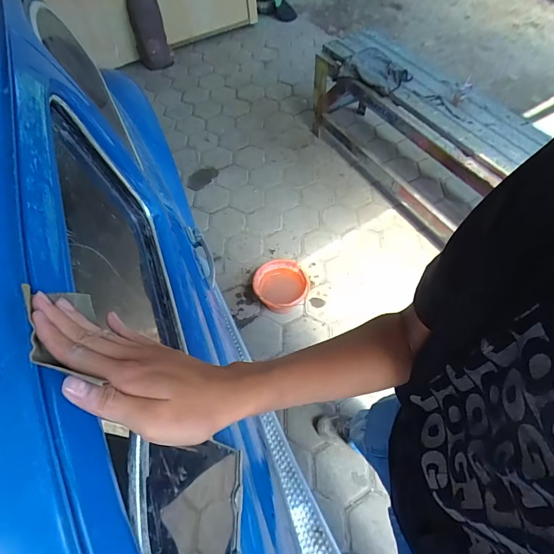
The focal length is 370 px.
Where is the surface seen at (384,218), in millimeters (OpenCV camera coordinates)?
(534, -293, 1855)

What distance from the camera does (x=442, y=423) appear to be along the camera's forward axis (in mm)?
410

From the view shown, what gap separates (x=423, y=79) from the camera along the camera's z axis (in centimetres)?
149.4

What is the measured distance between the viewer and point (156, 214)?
2.608 ft

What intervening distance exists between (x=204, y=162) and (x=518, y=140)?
1552 mm

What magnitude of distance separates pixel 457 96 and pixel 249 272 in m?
1.150

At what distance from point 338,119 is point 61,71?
172.3cm

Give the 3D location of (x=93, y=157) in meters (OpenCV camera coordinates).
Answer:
(-0.321, -0.209, 0.652)

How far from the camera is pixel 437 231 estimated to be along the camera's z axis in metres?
1.806

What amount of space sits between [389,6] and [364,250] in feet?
5.185

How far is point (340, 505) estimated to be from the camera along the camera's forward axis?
126.4cm

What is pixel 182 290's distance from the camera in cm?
73.7

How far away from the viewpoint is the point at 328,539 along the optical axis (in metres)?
1.058

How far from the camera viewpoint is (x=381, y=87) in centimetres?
150.9

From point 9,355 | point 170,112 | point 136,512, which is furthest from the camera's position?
point 170,112

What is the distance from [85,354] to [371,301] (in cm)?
151.6

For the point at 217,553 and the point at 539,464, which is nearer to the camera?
the point at 539,464

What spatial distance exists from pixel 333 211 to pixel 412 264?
503 mm

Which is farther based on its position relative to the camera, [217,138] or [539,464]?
[217,138]

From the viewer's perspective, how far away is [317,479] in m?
1.302

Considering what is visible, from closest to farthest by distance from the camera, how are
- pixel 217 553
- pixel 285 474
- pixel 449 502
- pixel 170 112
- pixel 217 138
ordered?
pixel 449 502
pixel 285 474
pixel 217 553
pixel 217 138
pixel 170 112

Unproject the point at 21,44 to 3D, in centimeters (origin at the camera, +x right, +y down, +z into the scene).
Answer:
(-35.3, -32.2, 51.6)

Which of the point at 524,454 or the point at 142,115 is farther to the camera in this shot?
the point at 142,115
